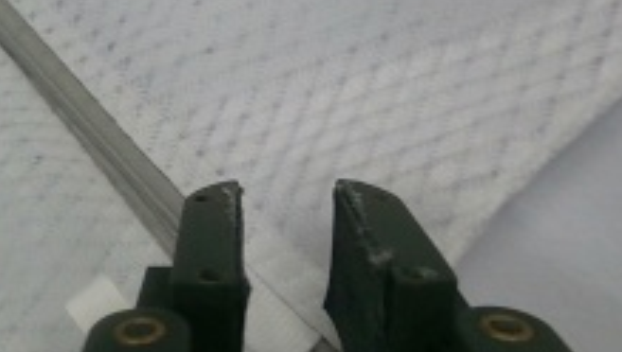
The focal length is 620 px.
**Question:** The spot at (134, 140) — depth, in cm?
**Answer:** 14 cm

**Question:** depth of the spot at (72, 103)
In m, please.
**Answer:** 0.15 m

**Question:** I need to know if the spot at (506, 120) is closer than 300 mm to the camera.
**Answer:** Yes

